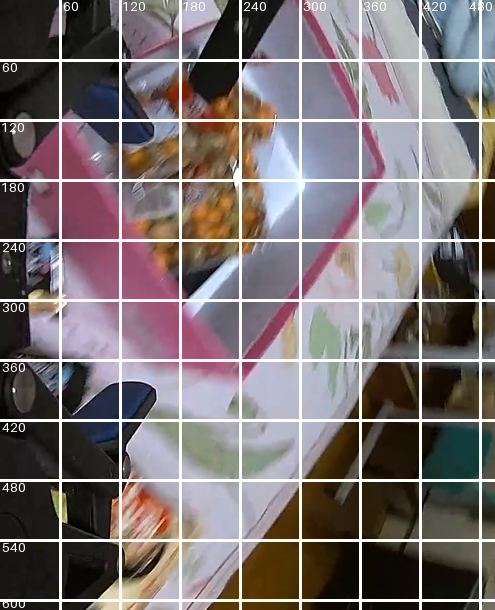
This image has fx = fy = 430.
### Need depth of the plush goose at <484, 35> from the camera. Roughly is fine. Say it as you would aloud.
seventy-eight centimetres

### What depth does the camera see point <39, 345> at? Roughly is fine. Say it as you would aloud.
twenty-nine centimetres

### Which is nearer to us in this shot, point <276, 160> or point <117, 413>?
point <117, 413>

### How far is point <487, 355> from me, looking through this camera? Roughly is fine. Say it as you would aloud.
ninety-five centimetres

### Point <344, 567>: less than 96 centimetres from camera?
no

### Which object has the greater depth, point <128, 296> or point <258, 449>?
point <258, 449>

